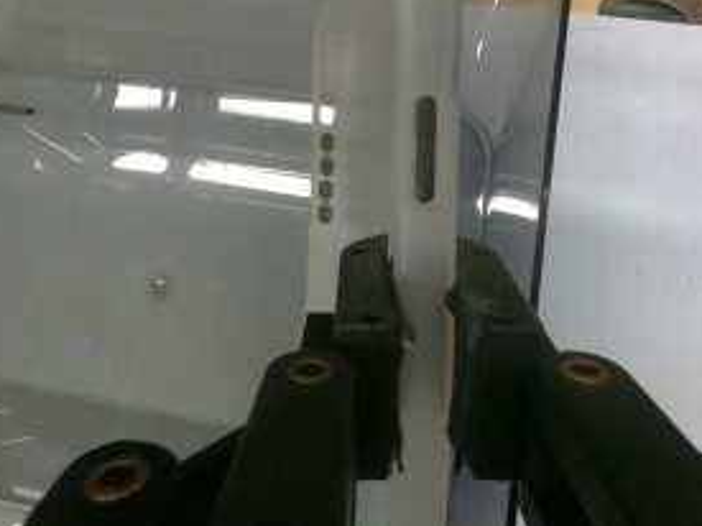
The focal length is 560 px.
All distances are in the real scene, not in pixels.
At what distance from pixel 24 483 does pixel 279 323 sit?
0.107 meters

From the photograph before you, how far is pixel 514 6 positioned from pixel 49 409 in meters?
0.231

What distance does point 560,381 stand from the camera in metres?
0.070

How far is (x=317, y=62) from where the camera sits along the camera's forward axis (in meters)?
0.205

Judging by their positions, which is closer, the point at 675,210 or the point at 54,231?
the point at 675,210

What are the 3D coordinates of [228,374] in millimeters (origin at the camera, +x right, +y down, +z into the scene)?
(-43, 39, 197)

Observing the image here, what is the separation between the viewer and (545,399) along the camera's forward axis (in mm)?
70

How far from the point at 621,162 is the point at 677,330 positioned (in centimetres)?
6.2

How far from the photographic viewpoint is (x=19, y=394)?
203 millimetres

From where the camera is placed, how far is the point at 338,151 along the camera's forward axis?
0.197 meters

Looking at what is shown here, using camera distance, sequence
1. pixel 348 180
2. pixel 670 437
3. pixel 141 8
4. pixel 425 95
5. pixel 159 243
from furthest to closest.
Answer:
pixel 141 8
pixel 159 243
pixel 348 180
pixel 425 95
pixel 670 437

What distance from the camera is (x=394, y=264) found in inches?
3.57

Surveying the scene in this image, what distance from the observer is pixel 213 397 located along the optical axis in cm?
19.6

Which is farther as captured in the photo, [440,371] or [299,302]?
[299,302]

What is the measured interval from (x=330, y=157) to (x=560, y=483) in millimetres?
152

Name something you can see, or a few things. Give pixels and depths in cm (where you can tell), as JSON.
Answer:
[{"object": "box floor", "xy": [136, 266], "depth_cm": 20.8}, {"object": "white phone case", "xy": [381, 116]}]

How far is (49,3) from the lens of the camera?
0.234m

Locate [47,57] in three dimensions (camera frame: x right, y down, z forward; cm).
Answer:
(-12.6, -8.5, 22.9)
